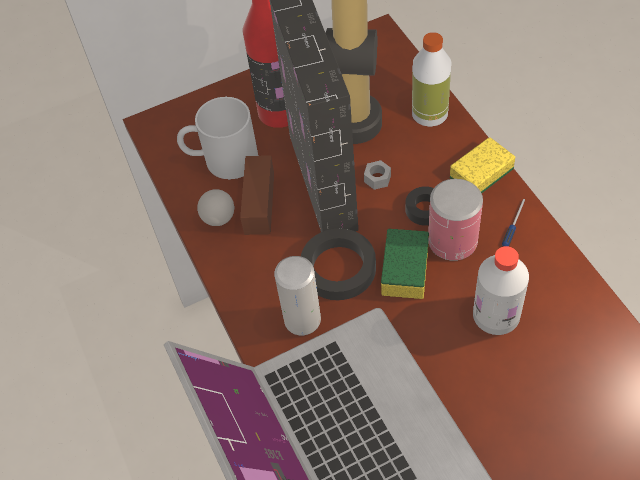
(1) Range to the surface at (250, 96) in feet? Reply in plain English.
Solution: 5.2 ft from the camera.
(2) Is it the sponge at (483, 165) or the bottle at (500, 292) that's closer to the camera? Reply in plain English.
Solution: The bottle is the nearer one.
(3) Check: the can at (298, 295) nearer than 2.9 ft to camera? Reply YES or NO.
Solution: NO
